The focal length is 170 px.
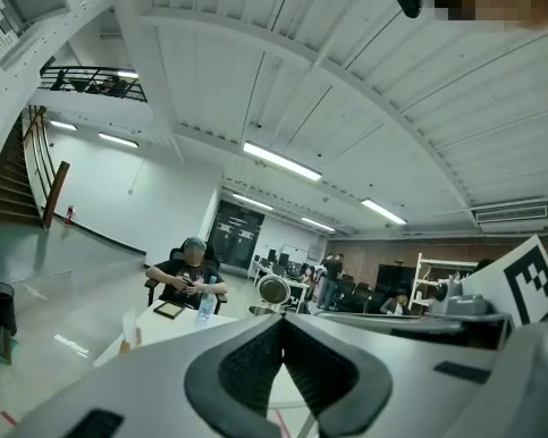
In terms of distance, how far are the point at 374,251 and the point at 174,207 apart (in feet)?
17.778

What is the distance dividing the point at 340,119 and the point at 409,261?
372.7 cm

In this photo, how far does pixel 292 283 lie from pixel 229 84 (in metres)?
3.357

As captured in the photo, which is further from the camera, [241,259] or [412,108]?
[241,259]

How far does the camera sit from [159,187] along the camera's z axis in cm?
361.7

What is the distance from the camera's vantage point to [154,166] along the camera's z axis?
362.8cm

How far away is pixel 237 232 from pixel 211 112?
3.217m

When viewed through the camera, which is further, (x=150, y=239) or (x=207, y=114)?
(x=150, y=239)

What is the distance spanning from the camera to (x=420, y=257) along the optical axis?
9.235ft

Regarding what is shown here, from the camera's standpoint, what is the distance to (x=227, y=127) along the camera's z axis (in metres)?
2.589

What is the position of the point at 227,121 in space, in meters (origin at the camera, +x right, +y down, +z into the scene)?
(-0.726, -1.512, 2.464)

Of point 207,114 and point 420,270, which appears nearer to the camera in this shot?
point 207,114

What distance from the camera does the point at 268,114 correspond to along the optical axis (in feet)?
6.892

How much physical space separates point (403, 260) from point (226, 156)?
16.017ft

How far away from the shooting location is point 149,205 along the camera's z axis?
11.487 feet

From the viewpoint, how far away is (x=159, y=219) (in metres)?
3.537

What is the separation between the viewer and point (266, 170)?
371.0 cm

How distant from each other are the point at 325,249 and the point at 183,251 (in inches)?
168.73

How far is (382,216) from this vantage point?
3.681m

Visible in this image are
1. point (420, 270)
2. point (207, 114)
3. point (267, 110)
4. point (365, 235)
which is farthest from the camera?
point (365, 235)

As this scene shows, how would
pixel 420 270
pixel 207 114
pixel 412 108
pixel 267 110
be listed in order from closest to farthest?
1. pixel 412 108
2. pixel 267 110
3. pixel 207 114
4. pixel 420 270

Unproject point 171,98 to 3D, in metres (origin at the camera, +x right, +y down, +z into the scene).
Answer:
(-1.533, -1.830, 2.108)

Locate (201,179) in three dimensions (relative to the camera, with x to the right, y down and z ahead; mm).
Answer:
(-1737, -952, 3939)
